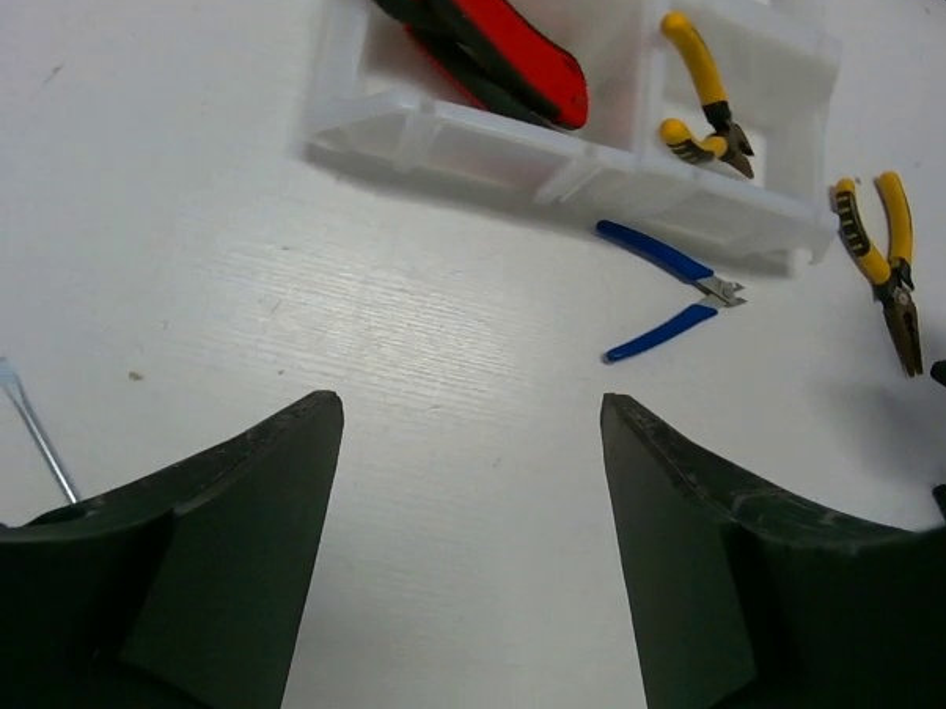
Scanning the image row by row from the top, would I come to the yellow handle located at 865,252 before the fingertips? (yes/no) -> yes
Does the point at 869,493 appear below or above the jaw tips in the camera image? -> below
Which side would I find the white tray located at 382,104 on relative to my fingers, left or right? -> left
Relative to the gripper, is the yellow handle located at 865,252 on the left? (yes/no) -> no
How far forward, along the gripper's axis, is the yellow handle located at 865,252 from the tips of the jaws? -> around 266mm
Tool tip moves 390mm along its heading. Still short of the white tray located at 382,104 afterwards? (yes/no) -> no
